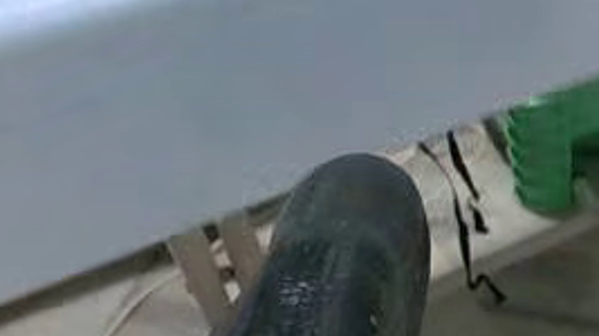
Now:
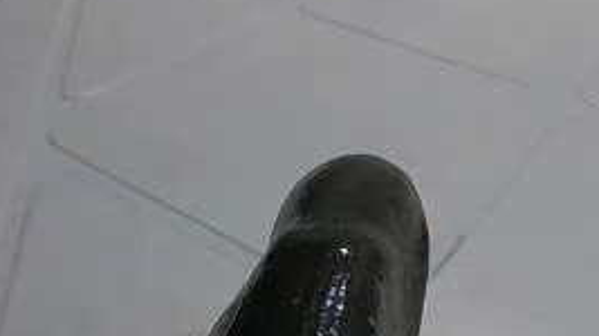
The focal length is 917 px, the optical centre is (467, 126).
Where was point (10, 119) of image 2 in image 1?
out of view
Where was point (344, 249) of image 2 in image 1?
on the gripper
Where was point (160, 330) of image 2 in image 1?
out of view
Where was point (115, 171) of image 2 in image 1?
out of view
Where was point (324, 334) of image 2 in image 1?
on the gripper
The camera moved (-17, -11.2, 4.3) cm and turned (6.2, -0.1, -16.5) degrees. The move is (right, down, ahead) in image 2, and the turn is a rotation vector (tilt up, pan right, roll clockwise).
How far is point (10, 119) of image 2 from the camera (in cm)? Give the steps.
In image 1: out of view, so can't triangulate
Depth by eye ≈ 23.4 cm
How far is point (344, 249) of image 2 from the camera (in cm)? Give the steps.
In image 1: it moves with the camera, so can't triangulate
Depth by eye ≈ 7.5 cm
